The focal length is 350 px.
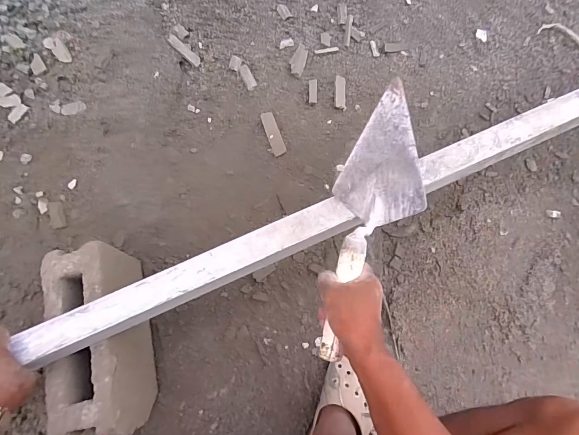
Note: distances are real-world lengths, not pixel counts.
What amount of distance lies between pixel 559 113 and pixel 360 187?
354 mm

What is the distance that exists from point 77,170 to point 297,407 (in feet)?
2.28

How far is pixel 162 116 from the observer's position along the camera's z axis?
844 millimetres

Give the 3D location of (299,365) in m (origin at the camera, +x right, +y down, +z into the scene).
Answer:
(0.020, 0.295, 0.690)

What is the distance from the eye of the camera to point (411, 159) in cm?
45.4

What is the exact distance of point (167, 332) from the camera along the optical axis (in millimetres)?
724

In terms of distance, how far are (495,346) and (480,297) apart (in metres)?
0.10

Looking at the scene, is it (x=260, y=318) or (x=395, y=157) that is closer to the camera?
(x=395, y=157)

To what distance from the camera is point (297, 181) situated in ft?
2.64

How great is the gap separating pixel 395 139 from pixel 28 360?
0.56 metres

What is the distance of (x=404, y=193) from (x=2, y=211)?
857mm

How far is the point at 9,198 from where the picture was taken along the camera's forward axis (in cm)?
79.5

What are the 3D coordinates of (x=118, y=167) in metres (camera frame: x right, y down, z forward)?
(-0.381, -0.110, 0.793)

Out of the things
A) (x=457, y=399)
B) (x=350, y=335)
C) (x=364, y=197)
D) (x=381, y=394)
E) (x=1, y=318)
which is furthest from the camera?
(x=1, y=318)

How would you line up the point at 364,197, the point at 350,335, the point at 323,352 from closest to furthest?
the point at 350,335 < the point at 323,352 < the point at 364,197

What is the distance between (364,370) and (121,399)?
0.39 m

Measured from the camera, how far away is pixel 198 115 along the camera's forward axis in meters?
0.86

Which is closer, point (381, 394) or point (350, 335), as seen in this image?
point (381, 394)

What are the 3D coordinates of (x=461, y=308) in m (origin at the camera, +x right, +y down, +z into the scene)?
(0.359, 0.189, 0.721)

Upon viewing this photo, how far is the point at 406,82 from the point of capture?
89.5 cm

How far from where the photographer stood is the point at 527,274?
2.420ft

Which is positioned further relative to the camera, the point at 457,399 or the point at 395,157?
the point at 457,399

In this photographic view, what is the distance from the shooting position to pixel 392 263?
29.70 inches
